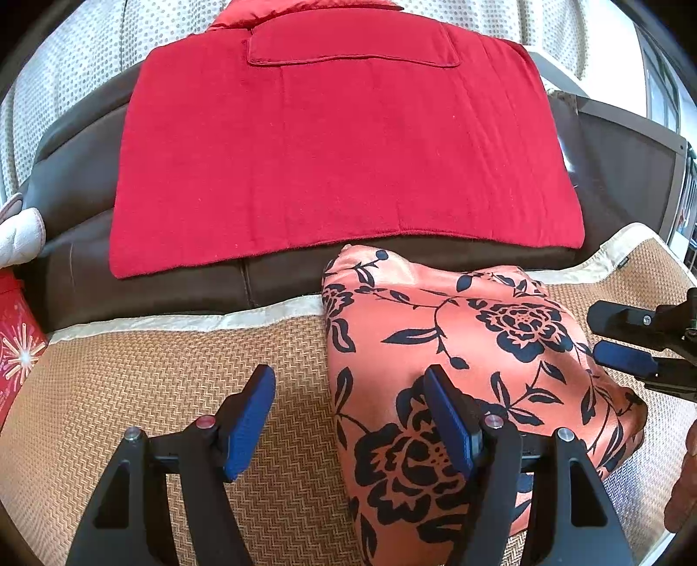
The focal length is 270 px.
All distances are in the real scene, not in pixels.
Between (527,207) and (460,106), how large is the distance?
8.09 inches

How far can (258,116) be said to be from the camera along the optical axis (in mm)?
303

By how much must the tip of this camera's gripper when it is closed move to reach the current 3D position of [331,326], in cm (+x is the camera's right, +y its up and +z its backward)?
(-1.0, 1.5, -6.2)

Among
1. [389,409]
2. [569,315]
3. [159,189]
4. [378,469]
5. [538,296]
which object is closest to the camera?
[378,469]

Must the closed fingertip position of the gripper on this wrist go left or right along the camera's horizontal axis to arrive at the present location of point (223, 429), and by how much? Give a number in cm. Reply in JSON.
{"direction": "left", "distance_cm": 3.8}

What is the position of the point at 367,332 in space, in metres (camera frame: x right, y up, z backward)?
(0.014, -0.021, -0.167)

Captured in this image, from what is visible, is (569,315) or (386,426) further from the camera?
(569,315)

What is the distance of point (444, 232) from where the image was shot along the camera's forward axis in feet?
1.119

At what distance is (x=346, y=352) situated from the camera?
16.2cm

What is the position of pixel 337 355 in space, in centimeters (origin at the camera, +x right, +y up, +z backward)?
(-0.5, -3.5, -16.5)

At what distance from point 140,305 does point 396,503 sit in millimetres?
414

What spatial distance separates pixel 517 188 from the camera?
35.1 centimetres

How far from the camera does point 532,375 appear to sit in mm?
134

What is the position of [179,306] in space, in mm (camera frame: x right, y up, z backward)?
(-242, -12, -336)

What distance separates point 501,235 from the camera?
1.160 feet

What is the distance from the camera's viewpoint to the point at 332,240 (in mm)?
334

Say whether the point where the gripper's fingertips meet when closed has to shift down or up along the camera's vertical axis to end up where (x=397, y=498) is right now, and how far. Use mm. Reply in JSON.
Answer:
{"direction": "down", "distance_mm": 47}

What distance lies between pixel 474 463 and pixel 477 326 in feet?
0.395

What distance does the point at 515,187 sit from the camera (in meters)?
0.350

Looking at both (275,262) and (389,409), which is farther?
(275,262)

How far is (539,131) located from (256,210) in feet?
1.819

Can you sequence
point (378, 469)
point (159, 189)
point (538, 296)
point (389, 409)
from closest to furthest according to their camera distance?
point (378, 469) → point (389, 409) → point (538, 296) → point (159, 189)

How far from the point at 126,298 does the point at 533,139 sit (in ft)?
2.515

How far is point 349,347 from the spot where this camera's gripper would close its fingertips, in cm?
3.3

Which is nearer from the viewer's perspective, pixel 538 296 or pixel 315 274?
pixel 538 296

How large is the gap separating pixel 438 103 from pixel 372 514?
1.597ft

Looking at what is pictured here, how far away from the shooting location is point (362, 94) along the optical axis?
0.313 m
